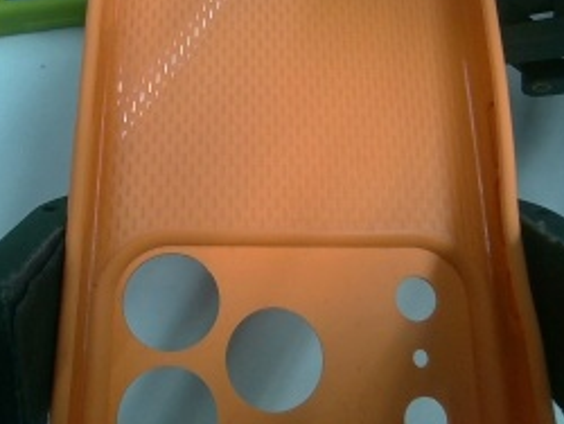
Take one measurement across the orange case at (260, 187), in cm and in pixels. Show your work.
True size ~ 6.9 cm
Edges: (72, 187), (512, 189)
Size in pixels = sqrt((512 - 72)**2 + (189 - 187)**2) = 440 px
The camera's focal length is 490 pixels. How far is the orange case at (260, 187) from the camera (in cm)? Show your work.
Distance = focal length * true size / size in pixels = 490 * 6.9 / 440 = 7.7 cm
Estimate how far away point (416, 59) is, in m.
0.088
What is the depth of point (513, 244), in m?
0.075
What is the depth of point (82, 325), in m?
0.075
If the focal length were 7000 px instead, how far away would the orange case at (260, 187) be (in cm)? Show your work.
Distance = focal length * true size / size in pixels = 7000 * 6.9 / 440 = 109.8 cm
